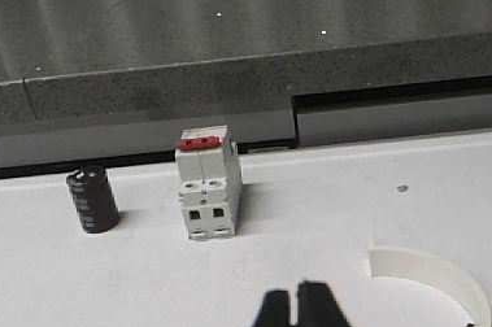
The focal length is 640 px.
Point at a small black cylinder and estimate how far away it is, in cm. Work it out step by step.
Location: (88, 183)
Edge pixels: (83, 167), (104, 231)
Span in the image = √((104 - 83)² + (231 - 167)²) = 67 px
Physical span ≈ 5.3 cm
Depth = focal length · physical span / span in the image = 640 · 5.3 / 67 = 50.6 cm
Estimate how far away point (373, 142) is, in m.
0.593
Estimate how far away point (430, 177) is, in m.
0.524
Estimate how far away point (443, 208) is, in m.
0.481
